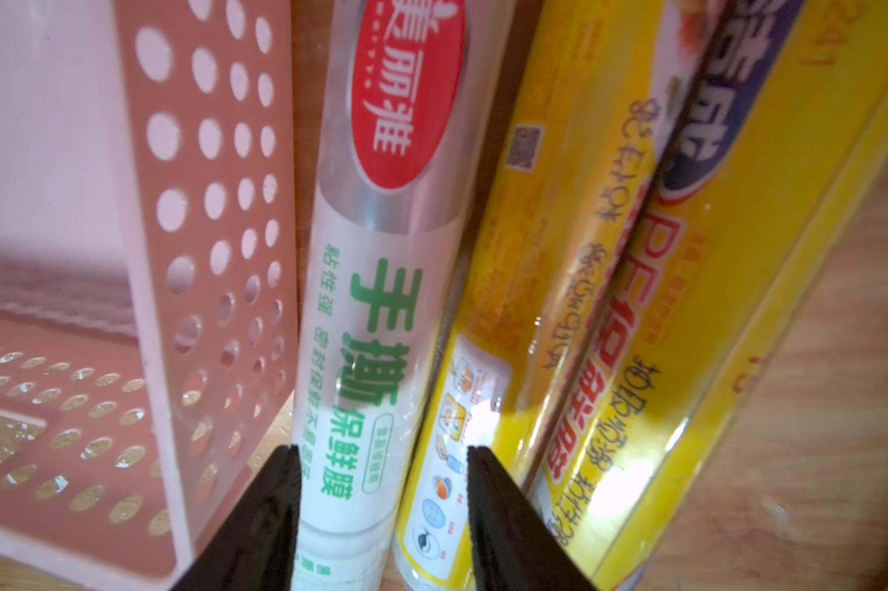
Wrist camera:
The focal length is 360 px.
Figure out the distance from the fingertips to the white-and-green plastic wrap roll @ <377, 298>. Report lengths in inches. Digits only.

1.7

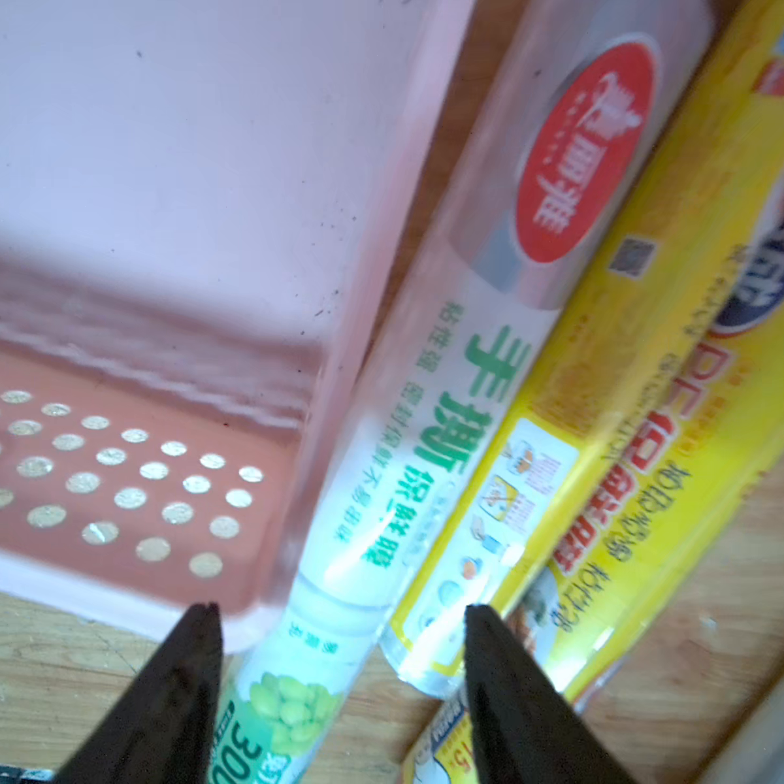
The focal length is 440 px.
Figure out the distance from the fingertips to the white-and-green roll @ <423, 462>. Report lengths in inches. Digits only.

2.0

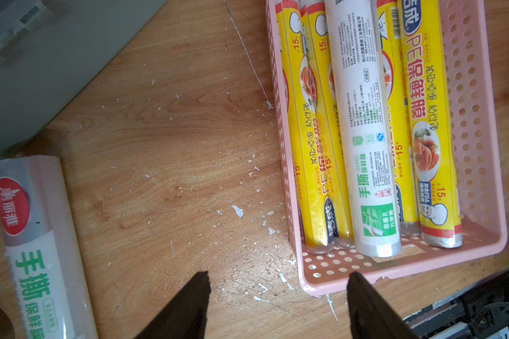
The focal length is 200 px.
Figure out the distance from the fingertips to the white-and-green roll @ <44, 267>. Report lengths in inches. Digits only.

10.0

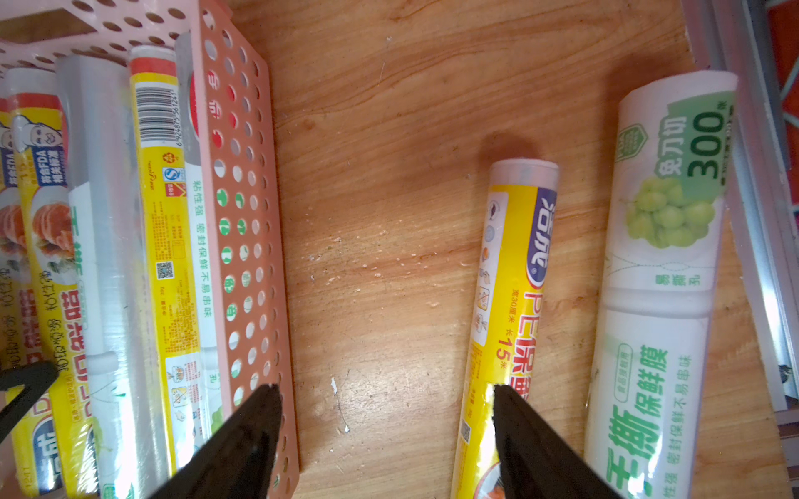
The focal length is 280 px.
Figure out the distance from the fingertips to the white-green roll @ <666, 259>. Report lengths in inches. Digits only.

6.3

